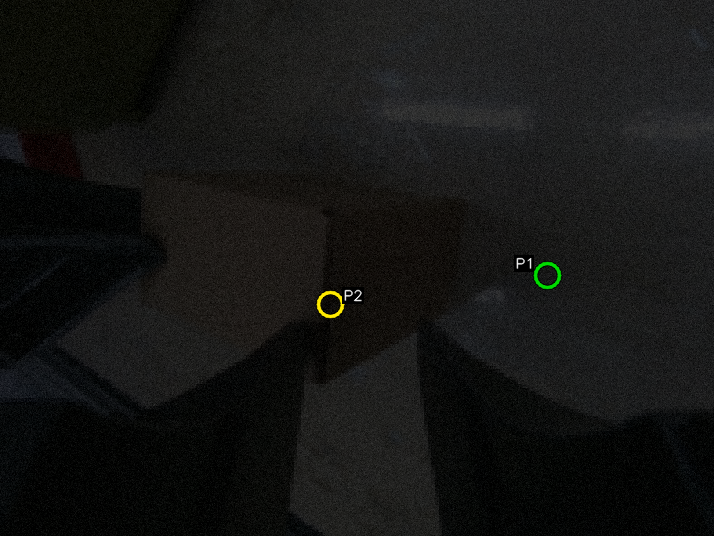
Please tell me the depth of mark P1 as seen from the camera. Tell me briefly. 198 mm or so.
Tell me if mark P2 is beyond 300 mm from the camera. No.
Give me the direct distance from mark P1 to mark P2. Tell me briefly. It's about 110 mm.
